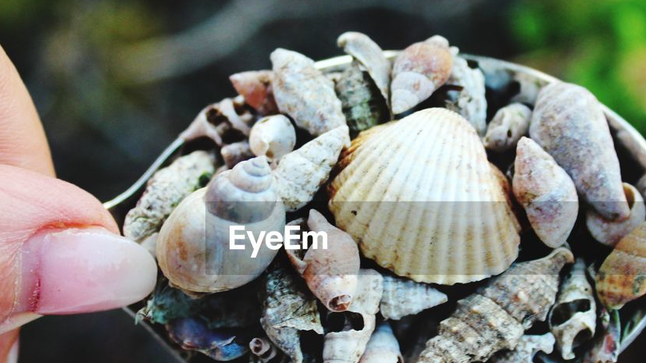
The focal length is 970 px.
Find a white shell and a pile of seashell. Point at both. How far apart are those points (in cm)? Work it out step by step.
White shell: pixel (426, 201), depth ≈ 10.3 cm
Pile of seashell: pixel (399, 240), depth ≈ 10.4 cm
Difference in the image plane ≈ 0.5 cm
Depth difference = 10.4 - 10.3 = 0.1 cm
Distance = sqrt(difference in the image plane^2 + depth difference^2) = sqrt(0.5^2 + 0.1^2) = 0.5 cm
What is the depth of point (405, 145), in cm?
10.3
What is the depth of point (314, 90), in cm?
10.8
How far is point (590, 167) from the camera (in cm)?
10.7
